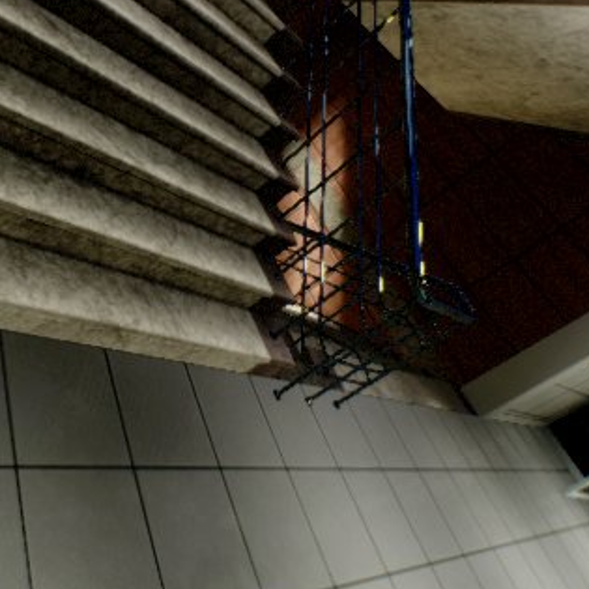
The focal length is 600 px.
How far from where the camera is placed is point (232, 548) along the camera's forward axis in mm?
2478

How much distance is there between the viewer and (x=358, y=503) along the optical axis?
346 cm

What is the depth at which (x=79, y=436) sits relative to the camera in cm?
213

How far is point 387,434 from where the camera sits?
14.1 feet

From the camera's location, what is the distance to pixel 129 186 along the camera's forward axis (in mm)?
2573

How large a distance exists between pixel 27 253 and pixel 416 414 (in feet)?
11.5

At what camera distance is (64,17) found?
91.7 inches

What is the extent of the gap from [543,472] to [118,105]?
575 centimetres

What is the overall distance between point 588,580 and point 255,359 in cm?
396

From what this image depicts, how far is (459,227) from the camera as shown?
6570mm

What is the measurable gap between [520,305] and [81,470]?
195 inches

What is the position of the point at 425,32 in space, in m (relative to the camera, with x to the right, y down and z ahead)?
(1.05, -2.15, 4.84)

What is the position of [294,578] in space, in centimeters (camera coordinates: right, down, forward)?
(-4, 110, 269)

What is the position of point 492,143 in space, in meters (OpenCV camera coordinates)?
(2.00, -1.63, 6.52)

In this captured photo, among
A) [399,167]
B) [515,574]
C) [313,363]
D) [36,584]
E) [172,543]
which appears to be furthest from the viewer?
[399,167]

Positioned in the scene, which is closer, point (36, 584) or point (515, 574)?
point (36, 584)

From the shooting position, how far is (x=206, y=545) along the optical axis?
7.78 ft

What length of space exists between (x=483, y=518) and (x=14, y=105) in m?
4.14

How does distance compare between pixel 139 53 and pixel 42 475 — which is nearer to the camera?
pixel 42 475

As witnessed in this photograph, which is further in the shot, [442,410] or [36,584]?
[442,410]

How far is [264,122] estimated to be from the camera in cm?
344

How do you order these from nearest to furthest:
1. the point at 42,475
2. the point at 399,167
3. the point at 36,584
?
the point at 36,584, the point at 42,475, the point at 399,167

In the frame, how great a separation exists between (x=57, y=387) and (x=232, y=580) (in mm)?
943
